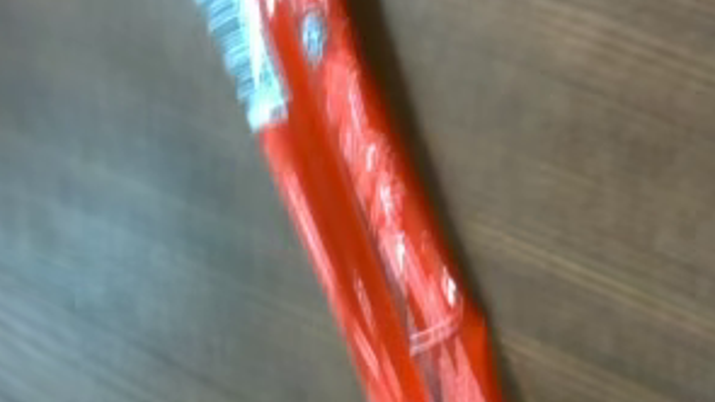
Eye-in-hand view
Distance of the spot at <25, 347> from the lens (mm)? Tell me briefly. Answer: It's about 204 mm away.
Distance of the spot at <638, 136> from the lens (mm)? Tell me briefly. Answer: It's about 138 mm away.
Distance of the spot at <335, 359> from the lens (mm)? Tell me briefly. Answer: It's about 172 mm away.
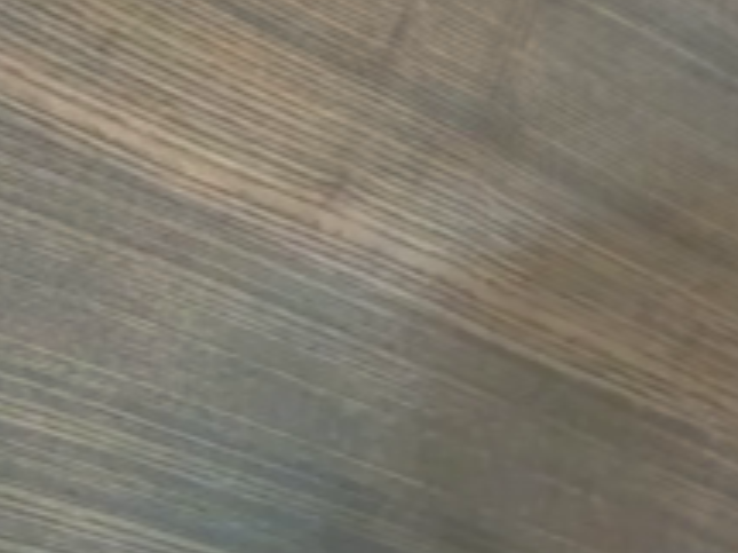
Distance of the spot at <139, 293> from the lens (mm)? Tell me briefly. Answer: It's about 287 mm away.
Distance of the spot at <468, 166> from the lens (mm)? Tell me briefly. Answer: It's about 330 mm away.
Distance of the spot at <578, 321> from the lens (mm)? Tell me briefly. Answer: It's about 351 mm away.
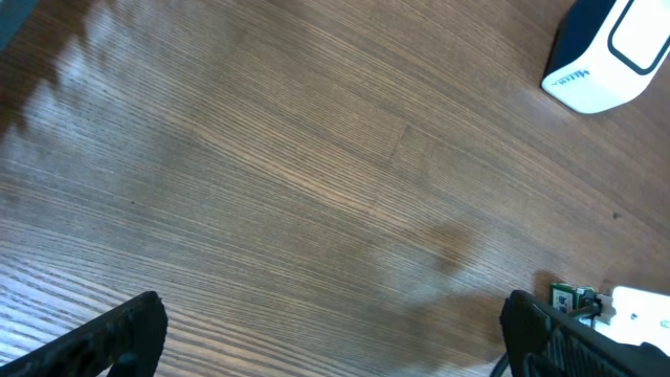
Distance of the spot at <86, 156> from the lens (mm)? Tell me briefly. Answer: It's about 238 mm away.
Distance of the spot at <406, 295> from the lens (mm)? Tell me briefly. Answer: It's about 317 mm away.
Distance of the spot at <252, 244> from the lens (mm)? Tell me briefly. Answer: It's about 273 mm away.
